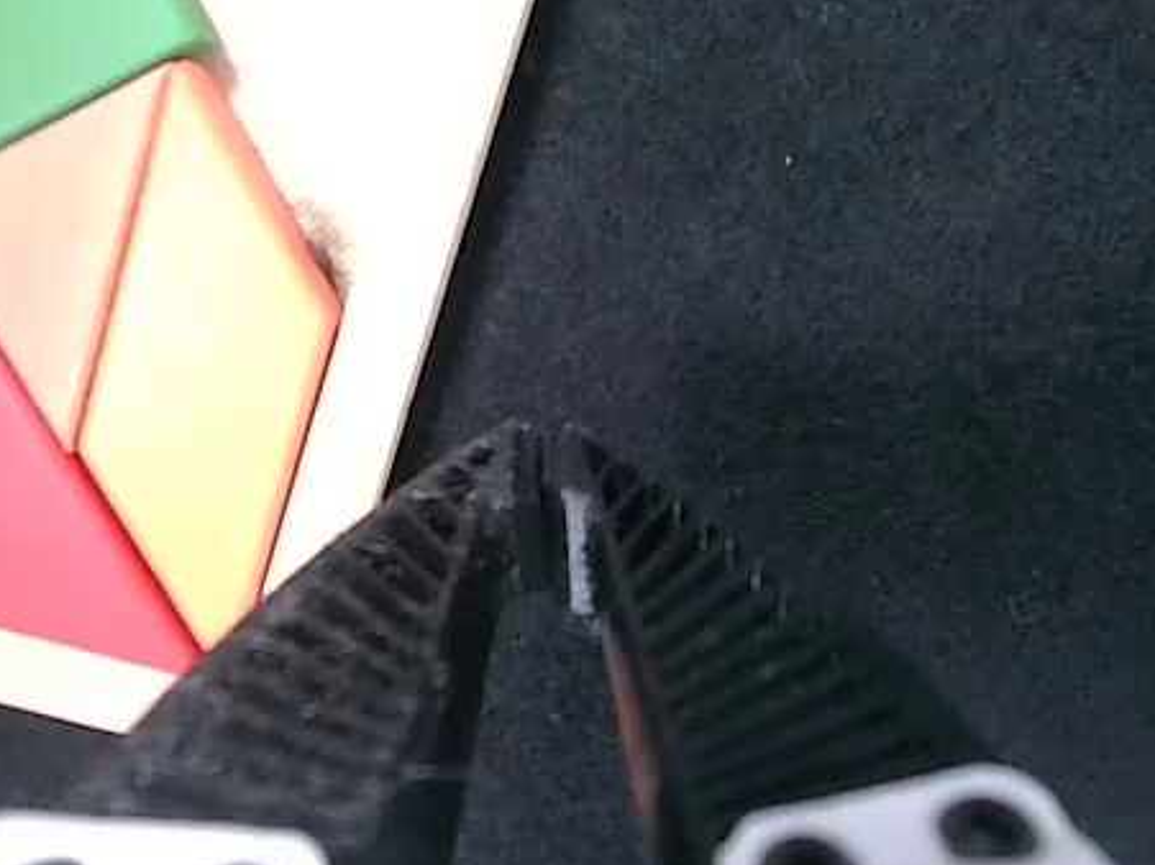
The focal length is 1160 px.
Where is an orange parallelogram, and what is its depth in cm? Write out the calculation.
Location: (211, 351)
Edges: (103, 337), (317, 390)
Size in the image = sqrt((317 - 103)^2 + (390 - 337)^2) = 220 px
Physical size: about 2.6 cm
Distance = focal length * physical size / size in the image = 1160 * 2.6 / 220 = 13.7 cm
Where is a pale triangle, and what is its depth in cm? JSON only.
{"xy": [39, 239], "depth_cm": 13.8}
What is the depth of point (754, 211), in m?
0.153
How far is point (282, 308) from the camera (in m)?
0.141
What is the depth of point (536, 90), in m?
0.149
